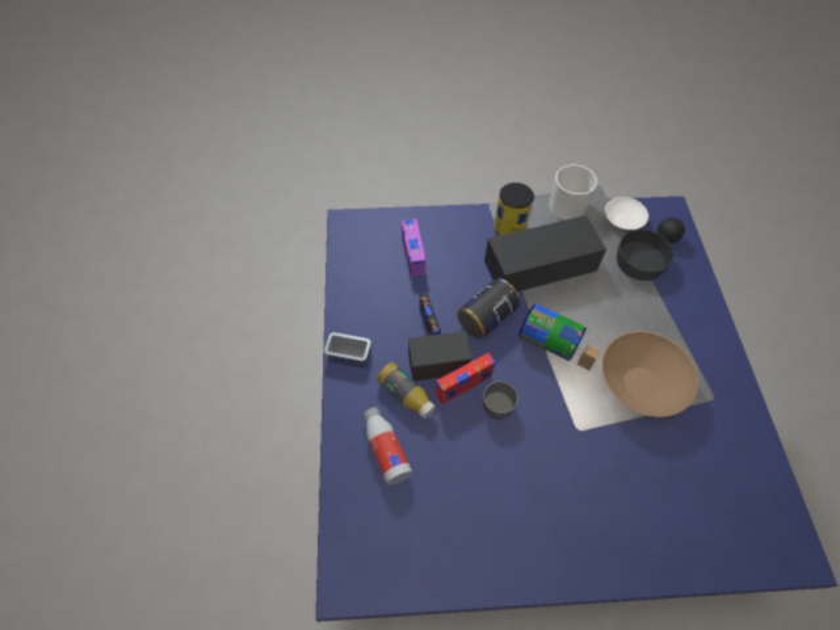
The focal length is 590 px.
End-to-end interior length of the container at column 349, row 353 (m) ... 0.072
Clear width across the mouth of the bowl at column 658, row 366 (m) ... 0.169
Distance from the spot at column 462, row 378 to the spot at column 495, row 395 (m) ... 0.089
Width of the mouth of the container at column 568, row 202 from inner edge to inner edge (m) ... 0.085
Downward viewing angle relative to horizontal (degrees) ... 58
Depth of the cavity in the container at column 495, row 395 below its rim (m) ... 0.039
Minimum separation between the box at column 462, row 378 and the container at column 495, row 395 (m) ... 0.024
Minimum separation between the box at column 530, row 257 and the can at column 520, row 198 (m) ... 0.032
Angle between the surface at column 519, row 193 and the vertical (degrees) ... 90
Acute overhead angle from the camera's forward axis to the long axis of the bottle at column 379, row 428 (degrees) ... 26
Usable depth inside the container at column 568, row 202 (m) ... 0.083
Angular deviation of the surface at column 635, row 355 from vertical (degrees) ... 54
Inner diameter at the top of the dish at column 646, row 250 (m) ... 0.109
